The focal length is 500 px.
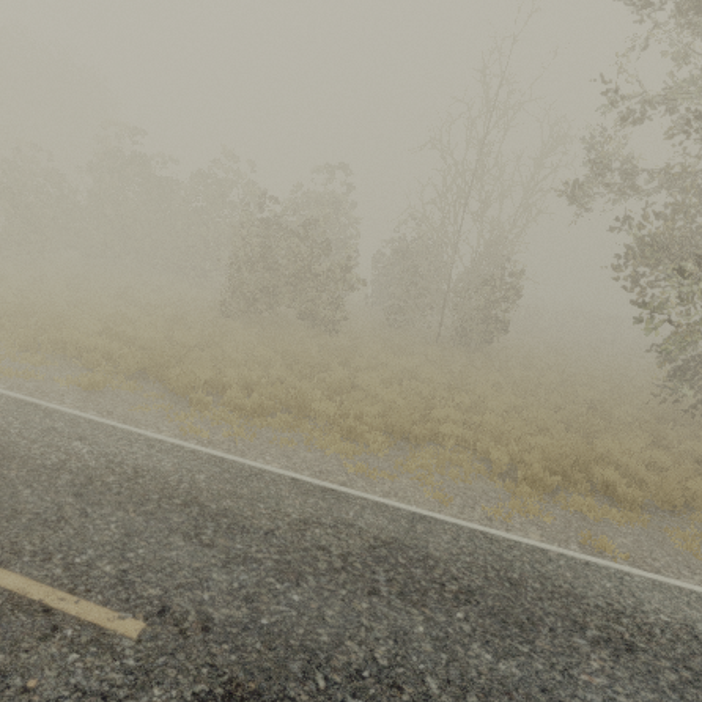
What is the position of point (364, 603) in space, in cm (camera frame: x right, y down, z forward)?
(11, 246, 493)

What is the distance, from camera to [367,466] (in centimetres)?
860

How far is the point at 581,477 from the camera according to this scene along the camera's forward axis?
31.7ft

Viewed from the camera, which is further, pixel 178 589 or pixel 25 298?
pixel 25 298

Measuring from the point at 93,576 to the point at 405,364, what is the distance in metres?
12.5

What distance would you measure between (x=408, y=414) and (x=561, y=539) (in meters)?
4.34

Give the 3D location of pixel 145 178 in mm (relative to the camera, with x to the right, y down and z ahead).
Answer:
(-10545, -8778, 24886)

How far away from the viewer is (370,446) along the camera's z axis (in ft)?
30.6

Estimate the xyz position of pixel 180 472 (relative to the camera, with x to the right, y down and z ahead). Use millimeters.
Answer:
(-2359, 1674, 6710)

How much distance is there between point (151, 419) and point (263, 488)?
315cm

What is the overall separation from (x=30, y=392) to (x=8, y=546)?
16.7 ft

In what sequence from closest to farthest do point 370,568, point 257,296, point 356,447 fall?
point 370,568
point 356,447
point 257,296

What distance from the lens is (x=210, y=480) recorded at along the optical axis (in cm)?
668

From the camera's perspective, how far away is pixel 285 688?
149 inches

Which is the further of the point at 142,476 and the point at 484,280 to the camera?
the point at 484,280

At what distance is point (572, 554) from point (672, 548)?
227cm

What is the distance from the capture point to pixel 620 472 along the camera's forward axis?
10.9 meters

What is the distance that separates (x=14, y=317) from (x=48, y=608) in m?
11.7

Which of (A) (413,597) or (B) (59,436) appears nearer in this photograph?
(A) (413,597)

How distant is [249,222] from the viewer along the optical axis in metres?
18.7

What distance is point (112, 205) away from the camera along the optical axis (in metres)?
25.1

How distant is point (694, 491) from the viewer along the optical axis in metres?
10.1

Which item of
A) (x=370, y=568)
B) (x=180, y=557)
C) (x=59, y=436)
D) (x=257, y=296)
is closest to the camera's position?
(x=180, y=557)
